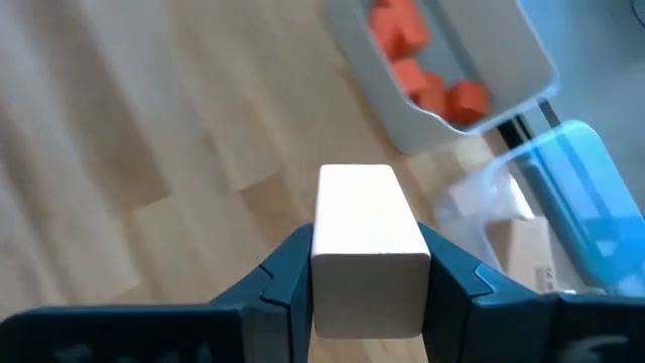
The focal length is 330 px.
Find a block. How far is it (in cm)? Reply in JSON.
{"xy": [370, 253], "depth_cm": 7.9}
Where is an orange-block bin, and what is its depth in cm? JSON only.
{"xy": [408, 74], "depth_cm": 29.8}
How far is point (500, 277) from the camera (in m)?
0.069
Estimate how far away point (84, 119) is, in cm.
24.1
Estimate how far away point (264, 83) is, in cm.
29.3
